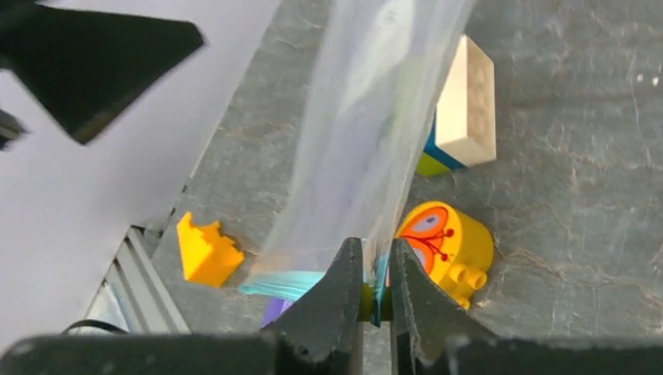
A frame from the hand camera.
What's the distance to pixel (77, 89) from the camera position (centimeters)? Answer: 23.3 centimeters
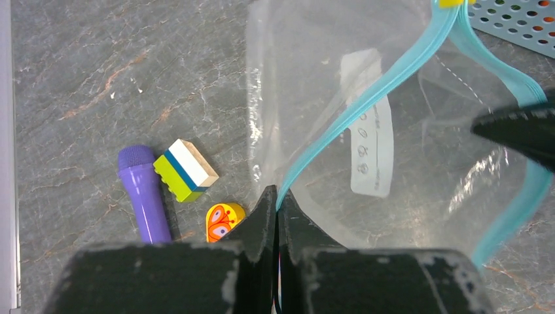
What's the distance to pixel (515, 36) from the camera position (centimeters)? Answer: 29.8 centimeters
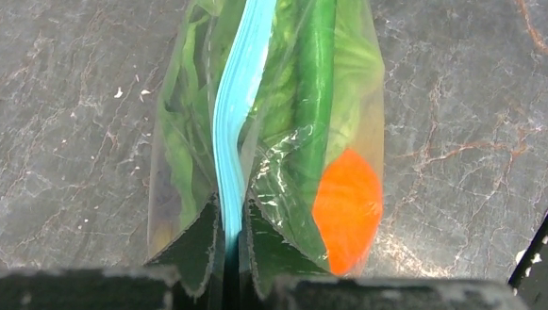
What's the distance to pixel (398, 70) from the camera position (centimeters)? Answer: 37.3 centimeters
